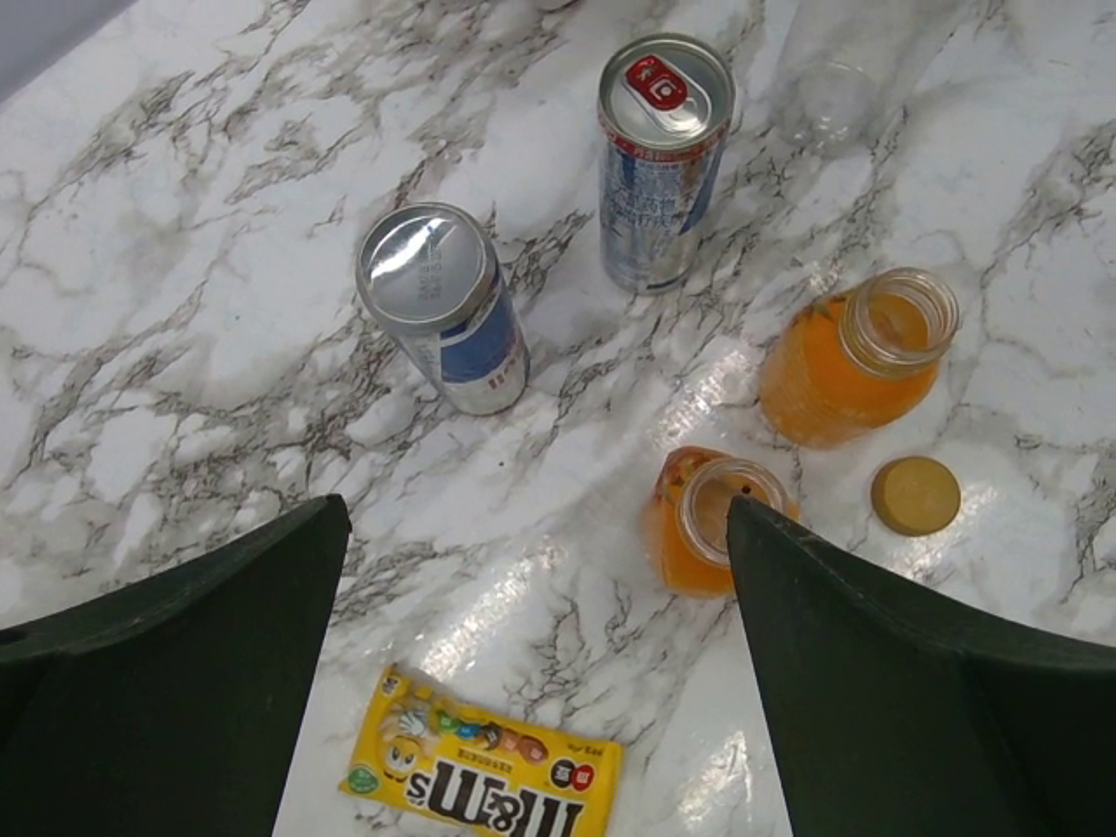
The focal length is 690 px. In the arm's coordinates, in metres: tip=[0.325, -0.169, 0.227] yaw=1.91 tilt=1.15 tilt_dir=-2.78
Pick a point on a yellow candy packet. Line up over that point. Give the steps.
Yellow candy packet: pixel (443, 759)
Going straight down, the gripper lands at: (578, 572)
Offset right in the picture ≈ -0.062 m
Offset up in the picture ≈ -0.084 m
Picture right, in the arm's axes = (cos(yaw), sin(yaw)) = (cos(1.91), sin(1.91)) = (-0.333, 0.943)
Picture up, in the arm's axes = (-sin(yaw), cos(yaw)) = (-0.943, -0.333)
Move = offset right * picture right + offset up * picture up = -0.062 * (-0.333, 0.943) + (-0.084) * (-0.943, -0.333) = (0.100, -0.030) m
Goal = tip + move = (0.325, -0.169) + (0.100, -0.030) = (0.425, -0.199) m
Distance to move = sqrt(0.100^2 + (-0.030)^2) = 0.104 m
Lined up to begin with (within 0.02 m)? 0.104 >= 0.02, so no
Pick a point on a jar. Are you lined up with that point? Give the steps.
Jar: pixel (850, 367)
Going straight down, the gripper lands at: (578, 572)
Offset right in the picture ≈ 0.112 m
Offset up in the picture ≈ 0.072 m
Picture right, in the arm's axes = (cos(yaw), sin(yaw)) = (cos(1.91), sin(1.91)) = (-0.333, 0.943)
Picture up, in the arm's axes = (-sin(yaw), cos(yaw)) = (-0.943, -0.333)
Move = offset right * picture right + offset up * picture up = 0.112 * (-0.333, 0.943) + 0.072 * (-0.943, -0.333) = (-0.105, 0.082) m
Goal = tip + move = (0.325, -0.169) + (-0.105, 0.082) = (0.220, -0.087) m
Distance to move = sqrt((-0.105)^2 + 0.082^2) = 0.133 m
Lined up (within 0.02 m)? 0.133 >= 0.02, so no
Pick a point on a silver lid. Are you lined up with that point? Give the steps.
Silver lid: pixel (428, 257)
Going straight down, the gripper lands at: (578, 572)
Offset right in the picture ≈ -0.046 m
Offset up in the picture ≈ 0.102 m
Picture right, in the arm's axes = (cos(yaw), sin(yaw)) = (cos(1.91), sin(1.91)) = (-0.333, 0.943)
Picture up, in the arm's axes = (-sin(yaw), cos(yaw)) = (-0.943, -0.333)
Move = offset right * picture right + offset up * picture up = -0.046 * (-0.333, 0.943) + 0.102 * (-0.943, -0.333) = (-0.081, -0.077) m
Goal = tip + move = (0.325, -0.169) + (-0.081, -0.077) = (0.244, -0.246) m
Distance to move = sqrt((-0.081)^2 + (-0.077)^2) = 0.112 m
Lined up (within 0.02 m)? 0.112 >= 0.02, so no
